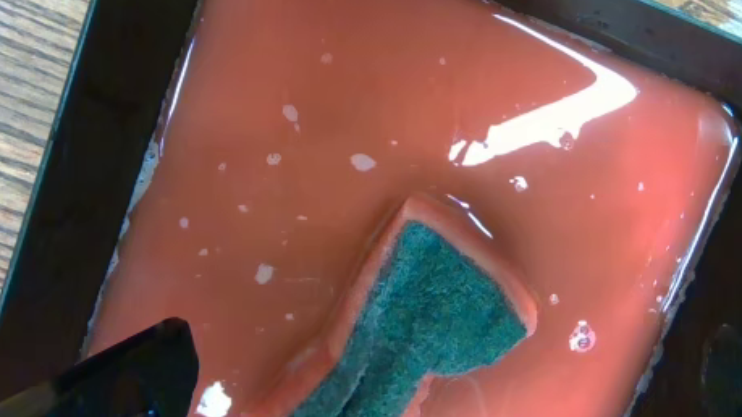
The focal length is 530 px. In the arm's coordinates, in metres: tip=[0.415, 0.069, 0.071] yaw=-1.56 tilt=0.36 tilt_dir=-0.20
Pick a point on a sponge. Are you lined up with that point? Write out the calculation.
Sponge: pixel (437, 309)
Spot straight below the gripper: (434, 273)
Offset right in the image: about 0.001 m
Offset up in the image: about -0.010 m
Image right, in the arm's axes = (cos(yaw), sin(yaw)) = (cos(-1.56), sin(-1.56)) = (0.011, -1.000)
Image up, in the arm's axes = (-sin(yaw), cos(yaw)) = (1.000, 0.011)
Move = offset right * image right + offset up * image up = 0.001 * (0.011, -1.000) + (-0.010) * (1.000, 0.011) = (-0.010, -0.001) m
New position = tip + move = (0.415, 0.069) + (-0.010, -0.001) = (0.405, 0.068) m
Length of the move = sqrt((-0.010)^2 + (-0.001)^2) = 0.010 m
Lined up (within 0.02 m)? 0.010 < 0.02, so yes
